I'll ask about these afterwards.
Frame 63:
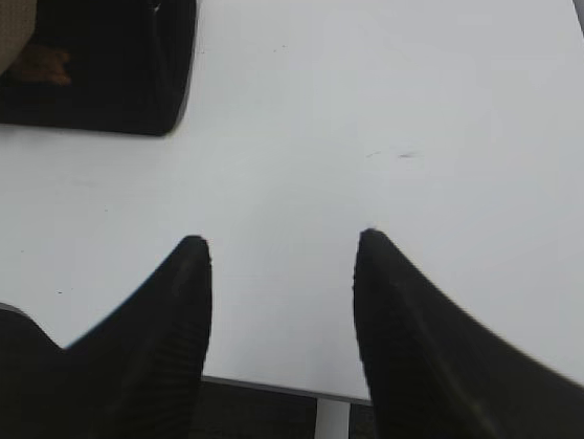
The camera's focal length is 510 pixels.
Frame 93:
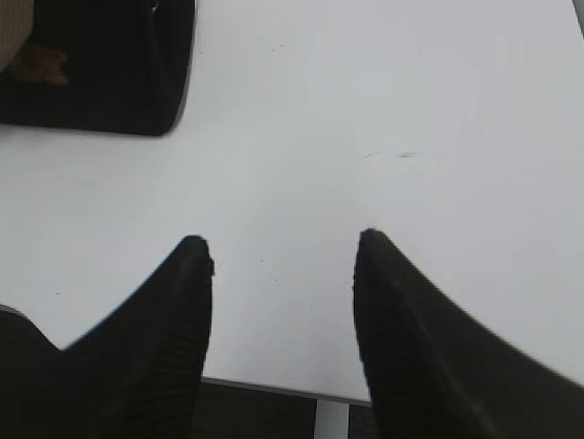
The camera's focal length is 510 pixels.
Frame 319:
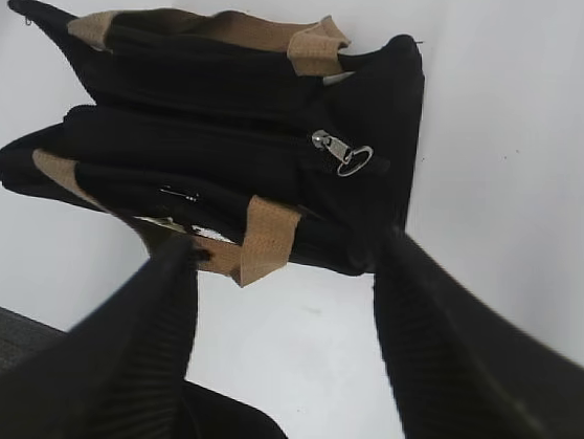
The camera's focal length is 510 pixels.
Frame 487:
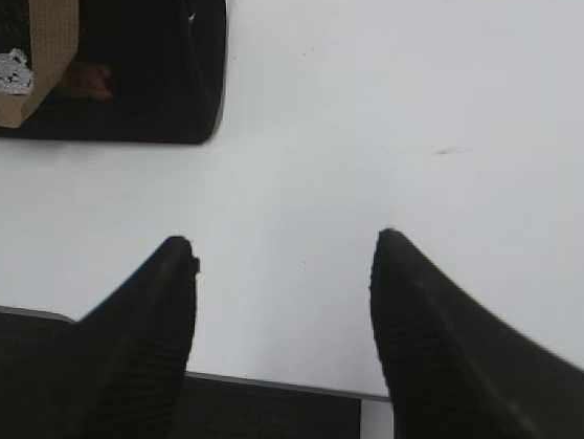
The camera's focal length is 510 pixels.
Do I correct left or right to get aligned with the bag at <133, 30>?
left

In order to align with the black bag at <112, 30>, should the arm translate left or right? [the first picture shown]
left

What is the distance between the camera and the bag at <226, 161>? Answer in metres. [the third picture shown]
0.26 metres

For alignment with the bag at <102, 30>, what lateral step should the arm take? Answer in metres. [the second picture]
left: 0.10 metres

